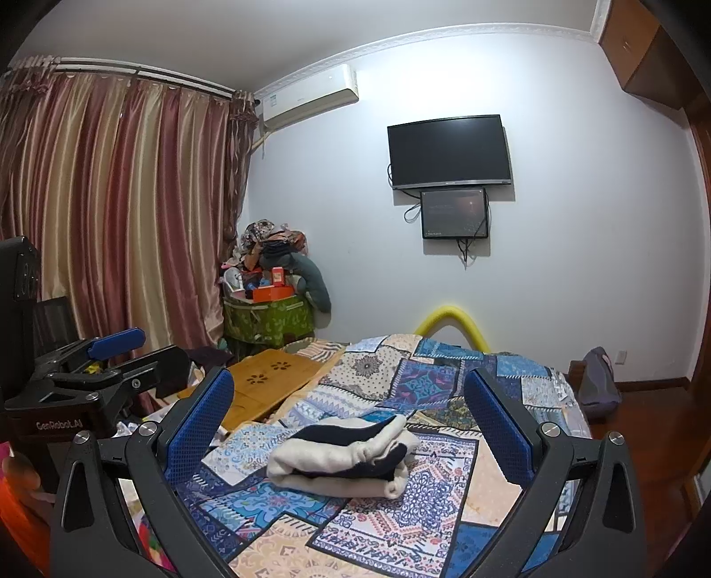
the patchwork blanket near (427,378) z distance from camera (feet): 3
distance the spot at (330,86) to the patchwork blanket near (427,378) (feet): 6
the folded cloth near (345,458) depth (from camera) (feet): 1
deeper of the spot at (142,292) and the spot at (268,363): spot at (142,292)
the spot at (408,153) depth (from camera) (feet): 5
true distance the spot at (268,363) to the folded cloth near (345,458) (feet): 3
farther item, the spot at (178,250) vs the spot at (461,118): spot at (178,250)
